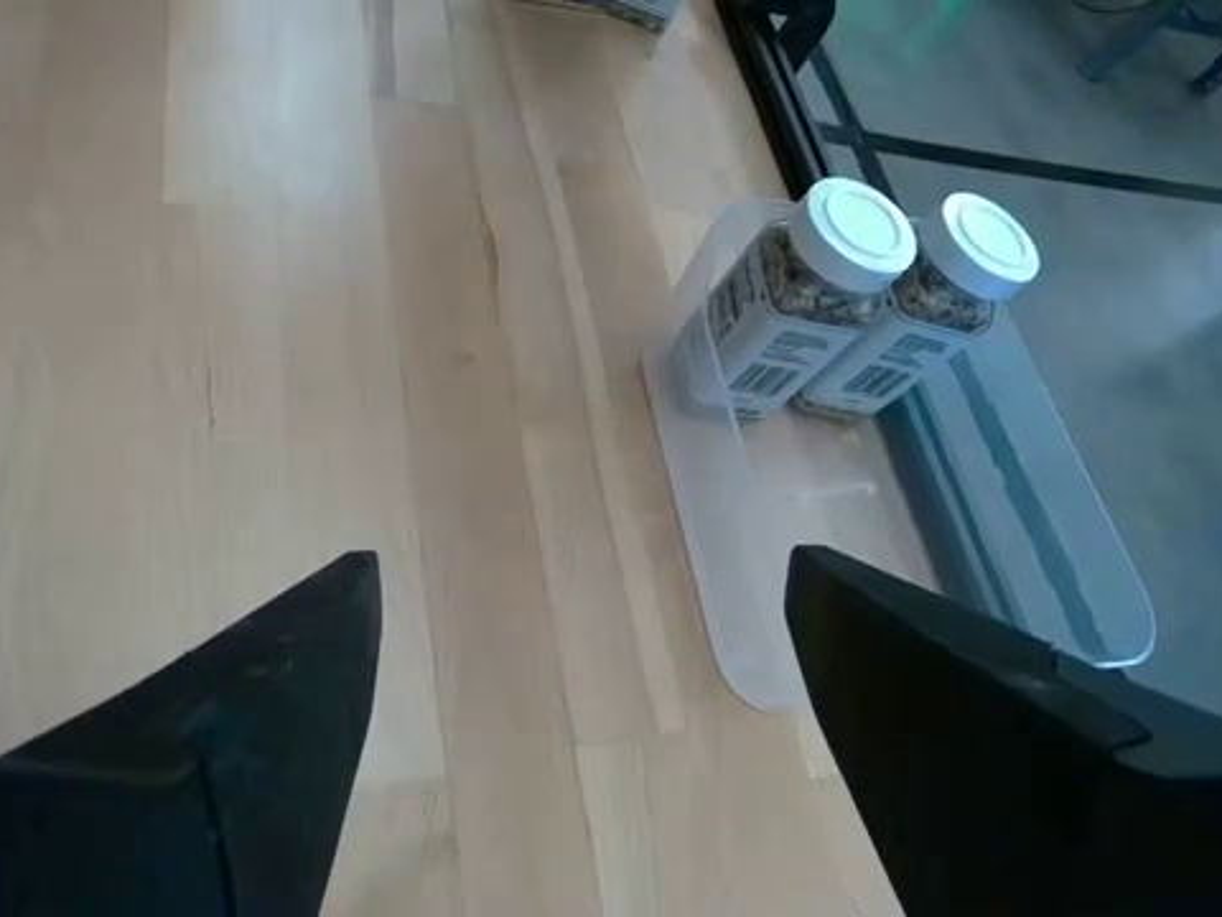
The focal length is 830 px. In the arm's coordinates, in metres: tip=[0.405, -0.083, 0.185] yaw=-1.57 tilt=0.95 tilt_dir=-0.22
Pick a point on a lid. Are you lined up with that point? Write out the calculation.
Lid: pixel (849, 225)
Where the gripper would land if it went straight down: (356, 820)
Error right in the picture ~ 0.135 m
Error up in the picture ~ 0.182 m
Picture right, in the arm's axes = (cos(yaw), sin(yaw)) = (cos(-1.57), sin(-1.57)) = (0.001, -1.000)
Picture up, in the arm's axes = (-sin(yaw), cos(yaw)) = (1.000, 0.001)
Move = error right * picture right + error up * picture up = 0.135 * (0.001, -1.000) + 0.182 * (1.000, 0.001) = (0.182, -0.135) m
Goal = tip + move = (0.405, -0.083) + (0.182, -0.135) = (0.587, -0.218) m
Distance to move = sqrt(0.182**2 + (-0.135)**2) = 0.227 m
Lined up (within 0.02 m)? 0.227 >= 0.02, so no
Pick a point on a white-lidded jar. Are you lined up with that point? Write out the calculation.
White-lidded jar: pixel (798, 294)
Where the gripper would land if it went straight down: (356, 820)
Error right in the picture ~ 0.129 m
Error up in the picture ~ 0.171 m
Picture right, in the arm's axes = (cos(yaw), sin(yaw)) = (cos(-1.57), sin(-1.57)) = (0.001, -1.000)
Picture up, in the arm's axes = (-sin(yaw), cos(yaw)) = (1.000, 0.001)
Move = error right * picture right + error up * picture up = 0.129 * (0.001, -1.000) + 0.171 * (1.000, 0.001) = (0.171, -0.129) m
Goal = tip + move = (0.405, -0.083) + (0.171, -0.129) = (0.576, -0.212) m
Distance to move = sqrt(0.171**2 + (-0.129)**2) = 0.214 m
Lined up (within 0.02 m)? 0.214 >= 0.02, so no
